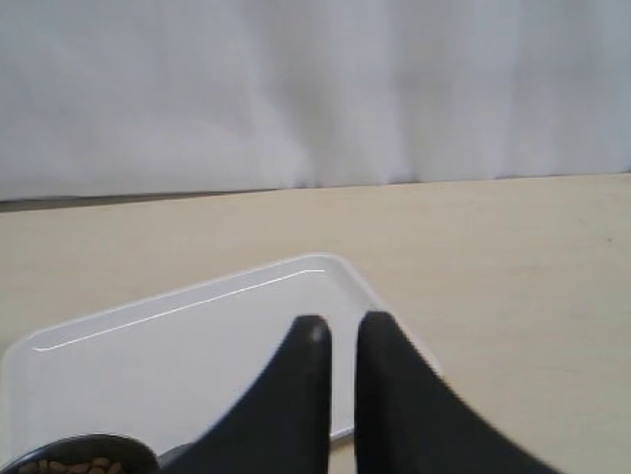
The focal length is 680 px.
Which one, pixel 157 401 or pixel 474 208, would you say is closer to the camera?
pixel 157 401

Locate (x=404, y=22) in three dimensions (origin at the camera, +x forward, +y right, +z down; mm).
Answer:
(553, 73, -177)

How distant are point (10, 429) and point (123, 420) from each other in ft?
0.21

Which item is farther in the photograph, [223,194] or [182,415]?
[223,194]

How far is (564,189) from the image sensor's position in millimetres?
611

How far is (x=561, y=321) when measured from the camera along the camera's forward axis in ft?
1.46

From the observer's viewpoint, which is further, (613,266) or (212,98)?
(212,98)

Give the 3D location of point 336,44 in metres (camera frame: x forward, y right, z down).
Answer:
(0.568, 0.018, -0.163)

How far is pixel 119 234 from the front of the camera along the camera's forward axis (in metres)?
0.61

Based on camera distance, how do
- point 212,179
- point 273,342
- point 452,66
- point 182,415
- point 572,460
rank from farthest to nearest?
1. point 212,179
2. point 452,66
3. point 273,342
4. point 182,415
5. point 572,460

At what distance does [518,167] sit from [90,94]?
39.6 cm

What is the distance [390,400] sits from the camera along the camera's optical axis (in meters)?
0.09

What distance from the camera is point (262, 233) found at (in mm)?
590

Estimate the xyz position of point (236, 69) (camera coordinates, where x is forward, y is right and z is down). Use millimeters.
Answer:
(587, -69, -146)

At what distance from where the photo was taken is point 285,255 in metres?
0.55

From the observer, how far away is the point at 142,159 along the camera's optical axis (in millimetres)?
644

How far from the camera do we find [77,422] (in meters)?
0.40

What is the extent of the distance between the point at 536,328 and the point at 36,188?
48.7 cm

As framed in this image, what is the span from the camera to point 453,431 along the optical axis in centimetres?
7.8

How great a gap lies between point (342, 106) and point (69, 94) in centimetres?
24.6

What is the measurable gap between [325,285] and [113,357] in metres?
0.16

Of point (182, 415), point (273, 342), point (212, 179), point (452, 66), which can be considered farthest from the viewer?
point (212, 179)
